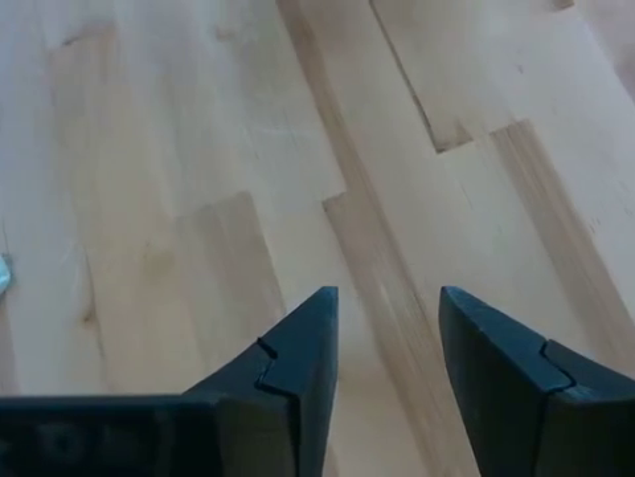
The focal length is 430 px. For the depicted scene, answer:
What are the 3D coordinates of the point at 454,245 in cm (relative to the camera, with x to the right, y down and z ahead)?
(5.9, 0.3, 18.1)

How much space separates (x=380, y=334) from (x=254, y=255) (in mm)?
67

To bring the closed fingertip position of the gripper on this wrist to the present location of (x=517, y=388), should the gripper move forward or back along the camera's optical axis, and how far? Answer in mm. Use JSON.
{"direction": "back", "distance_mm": 41}

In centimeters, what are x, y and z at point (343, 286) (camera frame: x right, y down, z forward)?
(1.2, 2.1, 18.8)

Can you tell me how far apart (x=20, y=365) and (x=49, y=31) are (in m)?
0.182

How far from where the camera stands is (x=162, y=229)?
0.703ft

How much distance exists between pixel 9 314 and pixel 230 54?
16.8cm

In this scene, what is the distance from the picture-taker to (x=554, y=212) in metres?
0.173

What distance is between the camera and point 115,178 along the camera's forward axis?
0.743ft

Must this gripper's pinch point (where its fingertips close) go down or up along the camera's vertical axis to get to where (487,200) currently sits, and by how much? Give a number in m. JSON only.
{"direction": "up", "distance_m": 0.034}

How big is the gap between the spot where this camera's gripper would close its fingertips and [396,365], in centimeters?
7.7

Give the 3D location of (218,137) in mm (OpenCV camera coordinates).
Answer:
(-48, -50, 218)

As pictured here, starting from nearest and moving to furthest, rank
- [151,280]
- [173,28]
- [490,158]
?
[490,158] → [151,280] → [173,28]

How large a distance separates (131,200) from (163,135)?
36 millimetres

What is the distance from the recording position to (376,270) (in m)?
0.186

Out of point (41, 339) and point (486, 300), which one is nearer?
point (486, 300)

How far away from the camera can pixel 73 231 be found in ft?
0.740

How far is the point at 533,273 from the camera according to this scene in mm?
171

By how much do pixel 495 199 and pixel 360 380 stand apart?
96mm

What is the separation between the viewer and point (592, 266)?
166 millimetres

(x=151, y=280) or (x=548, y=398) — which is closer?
(x=548, y=398)

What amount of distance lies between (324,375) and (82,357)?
0.171 meters

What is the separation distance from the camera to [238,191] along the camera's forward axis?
20.9 centimetres

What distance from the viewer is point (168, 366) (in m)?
0.199

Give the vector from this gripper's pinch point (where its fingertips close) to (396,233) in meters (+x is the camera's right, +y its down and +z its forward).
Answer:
(0.014, -0.020, 0.080)

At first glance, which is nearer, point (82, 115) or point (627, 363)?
point (627, 363)

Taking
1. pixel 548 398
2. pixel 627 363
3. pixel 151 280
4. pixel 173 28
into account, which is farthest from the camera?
pixel 173 28
